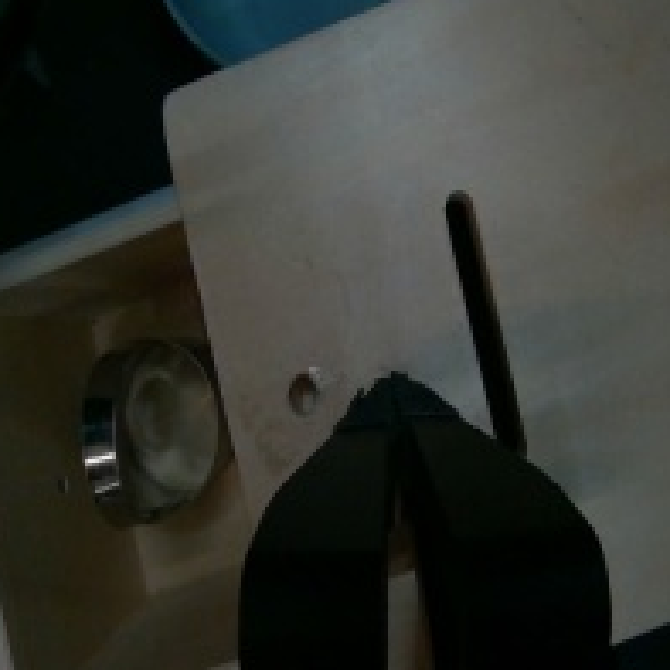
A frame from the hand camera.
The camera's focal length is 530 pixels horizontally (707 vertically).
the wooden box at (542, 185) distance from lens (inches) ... 5.5
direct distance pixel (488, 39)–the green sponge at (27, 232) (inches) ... Green sponge not found
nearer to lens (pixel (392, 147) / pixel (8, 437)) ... pixel (392, 147)
